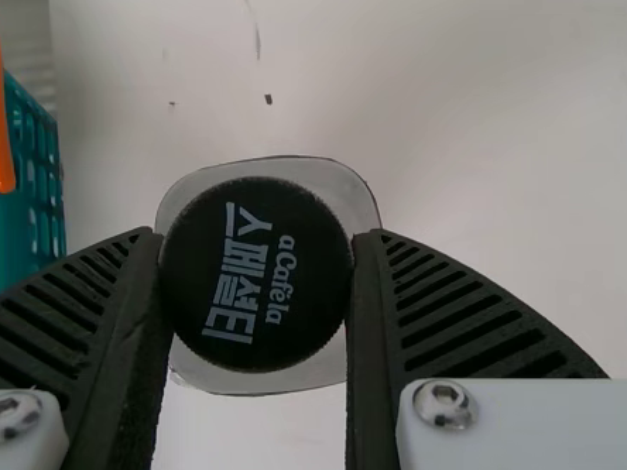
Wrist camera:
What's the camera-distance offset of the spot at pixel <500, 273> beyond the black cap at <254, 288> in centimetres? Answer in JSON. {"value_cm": 20}
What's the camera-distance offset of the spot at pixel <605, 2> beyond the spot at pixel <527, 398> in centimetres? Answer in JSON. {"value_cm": 26}
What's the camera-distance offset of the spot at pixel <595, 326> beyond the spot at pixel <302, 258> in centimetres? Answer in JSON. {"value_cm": 20}
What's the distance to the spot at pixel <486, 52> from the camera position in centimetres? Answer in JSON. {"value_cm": 32}
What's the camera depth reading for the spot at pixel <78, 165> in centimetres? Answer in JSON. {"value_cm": 31}
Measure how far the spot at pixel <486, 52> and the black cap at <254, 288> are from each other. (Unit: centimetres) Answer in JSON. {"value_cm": 27}
